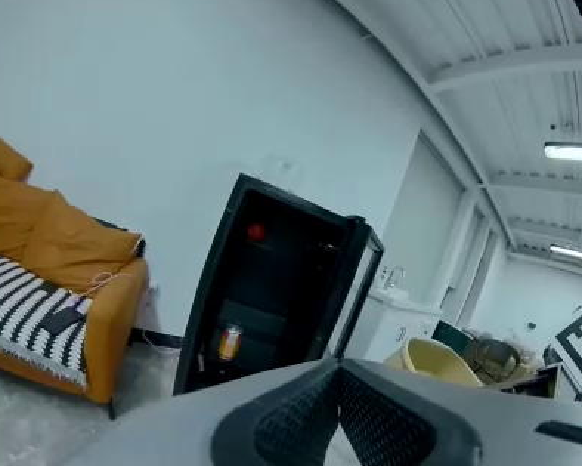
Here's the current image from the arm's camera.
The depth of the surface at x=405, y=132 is 6.0 ft.
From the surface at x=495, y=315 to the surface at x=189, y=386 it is 19.1 ft.
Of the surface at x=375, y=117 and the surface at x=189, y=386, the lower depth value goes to the surface at x=189, y=386.
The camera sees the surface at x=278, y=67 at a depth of 4.3 ft.
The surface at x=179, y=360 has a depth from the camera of 2.0 ft.
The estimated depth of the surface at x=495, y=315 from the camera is 11.5 ft.
